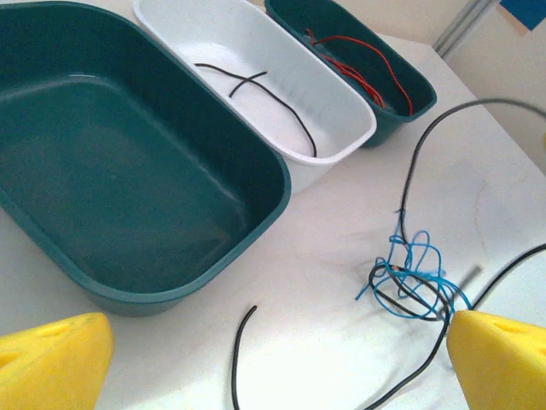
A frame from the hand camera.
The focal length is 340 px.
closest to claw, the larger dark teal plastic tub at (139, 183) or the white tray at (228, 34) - the larger dark teal plastic tub
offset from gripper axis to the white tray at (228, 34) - left: 0.060 m, up: 0.082 m
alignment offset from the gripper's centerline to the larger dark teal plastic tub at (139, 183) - left: 0.111 m, down: 0.029 m
